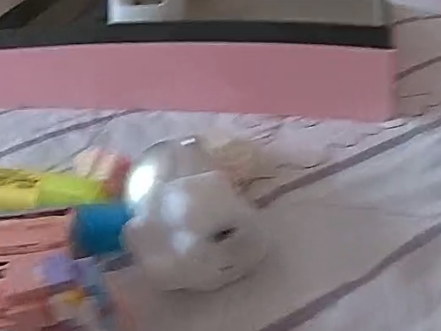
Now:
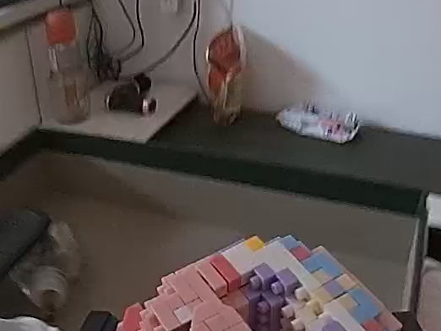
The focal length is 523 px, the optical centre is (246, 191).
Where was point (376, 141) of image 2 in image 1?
hidden
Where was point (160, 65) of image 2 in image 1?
out of view
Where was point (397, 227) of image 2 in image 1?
out of view
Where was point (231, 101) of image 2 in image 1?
out of view
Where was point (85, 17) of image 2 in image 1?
out of view
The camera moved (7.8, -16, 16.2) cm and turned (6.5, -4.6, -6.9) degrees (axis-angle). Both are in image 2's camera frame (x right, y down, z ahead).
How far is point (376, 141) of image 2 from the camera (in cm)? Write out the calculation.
In image 1: hidden, so can't triangulate
Depth ≈ 115.6 cm
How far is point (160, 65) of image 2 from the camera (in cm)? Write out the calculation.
In image 1: out of view, so can't triangulate
Depth ≈ 132.2 cm
